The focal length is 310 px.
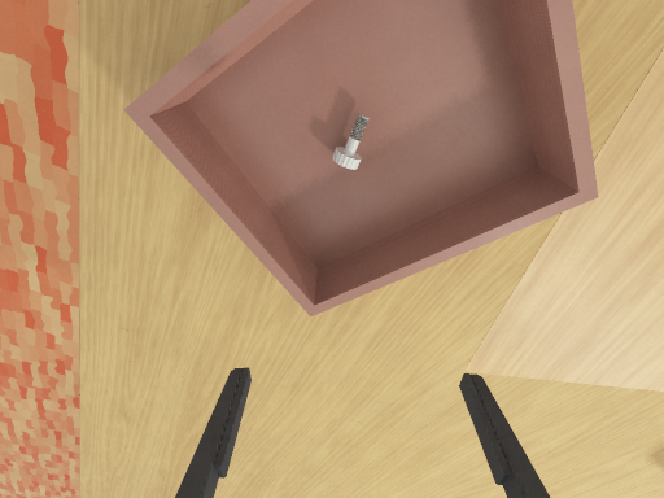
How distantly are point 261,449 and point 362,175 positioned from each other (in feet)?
1.21

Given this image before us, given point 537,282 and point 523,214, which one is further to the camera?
point 537,282

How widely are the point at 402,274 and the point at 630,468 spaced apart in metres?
0.48

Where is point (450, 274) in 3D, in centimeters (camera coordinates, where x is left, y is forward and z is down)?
(-8.4, 21.8, 1.8)

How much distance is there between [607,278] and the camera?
21.6 cm

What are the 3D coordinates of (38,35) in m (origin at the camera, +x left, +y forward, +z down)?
(0.675, 0.706, -0.491)

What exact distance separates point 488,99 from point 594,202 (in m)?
0.10

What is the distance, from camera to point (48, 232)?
1.01m

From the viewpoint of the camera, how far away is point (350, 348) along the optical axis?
0.27 metres

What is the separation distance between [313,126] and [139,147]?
99 mm

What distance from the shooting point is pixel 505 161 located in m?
0.17

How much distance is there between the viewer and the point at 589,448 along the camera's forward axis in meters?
0.36

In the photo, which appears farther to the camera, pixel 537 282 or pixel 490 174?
pixel 537 282

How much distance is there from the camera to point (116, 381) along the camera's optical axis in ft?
1.00

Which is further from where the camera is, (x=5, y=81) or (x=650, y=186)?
(x=5, y=81)

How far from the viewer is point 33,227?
100.3 centimetres

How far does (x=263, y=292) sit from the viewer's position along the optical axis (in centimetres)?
23.2
